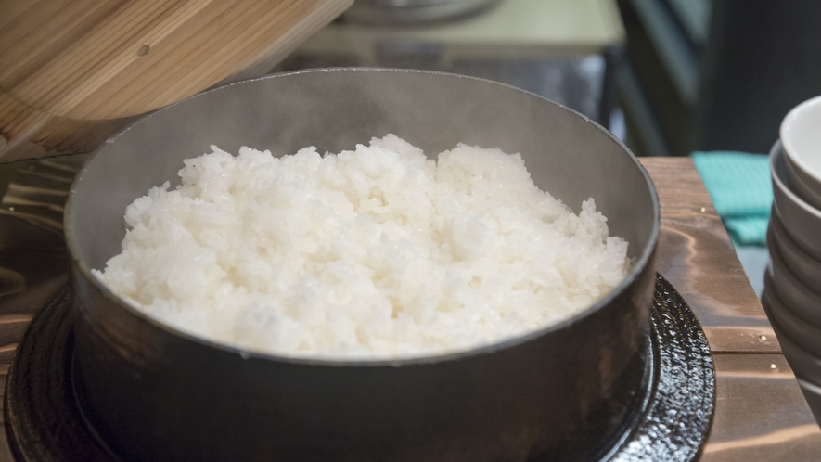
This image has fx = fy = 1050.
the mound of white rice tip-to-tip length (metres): 0.278
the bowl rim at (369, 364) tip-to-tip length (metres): 0.252
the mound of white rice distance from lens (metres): 0.548
